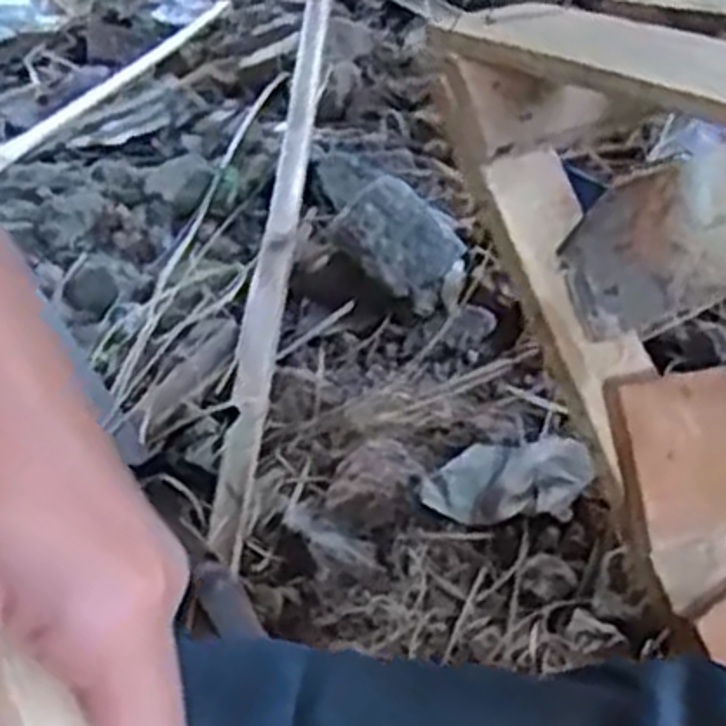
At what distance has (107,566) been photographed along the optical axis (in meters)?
0.235

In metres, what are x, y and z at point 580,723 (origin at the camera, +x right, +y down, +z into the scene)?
(0.070, 0.116, 0.362)

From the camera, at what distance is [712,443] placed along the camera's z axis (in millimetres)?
543

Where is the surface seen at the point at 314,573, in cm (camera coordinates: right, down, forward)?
(-3.0, 13.2, 71.2)

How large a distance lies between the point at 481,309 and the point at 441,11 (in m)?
0.560

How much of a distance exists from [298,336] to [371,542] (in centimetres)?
22.9

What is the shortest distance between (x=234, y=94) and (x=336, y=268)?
0.417 metres

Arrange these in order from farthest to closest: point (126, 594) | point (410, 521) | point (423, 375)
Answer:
point (423, 375), point (410, 521), point (126, 594)

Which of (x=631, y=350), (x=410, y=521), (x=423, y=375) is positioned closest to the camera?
(x=631, y=350)

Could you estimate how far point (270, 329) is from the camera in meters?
0.891

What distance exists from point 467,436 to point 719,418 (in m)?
0.272

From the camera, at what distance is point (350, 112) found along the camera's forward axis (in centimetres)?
119.5

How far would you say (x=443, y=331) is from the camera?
867 millimetres

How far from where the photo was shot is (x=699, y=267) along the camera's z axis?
0.572 m

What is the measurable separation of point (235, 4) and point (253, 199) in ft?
1.948

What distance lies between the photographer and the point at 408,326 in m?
0.909

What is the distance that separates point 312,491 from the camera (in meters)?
0.769

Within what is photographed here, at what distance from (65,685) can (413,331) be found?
0.670 metres

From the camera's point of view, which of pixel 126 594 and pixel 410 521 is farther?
pixel 410 521

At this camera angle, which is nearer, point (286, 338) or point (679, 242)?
point (679, 242)

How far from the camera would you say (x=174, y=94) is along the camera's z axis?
1.292 m

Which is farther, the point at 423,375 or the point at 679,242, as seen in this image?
the point at 423,375

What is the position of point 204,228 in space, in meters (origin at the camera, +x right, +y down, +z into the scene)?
(-0.141, -0.120, 1.035)
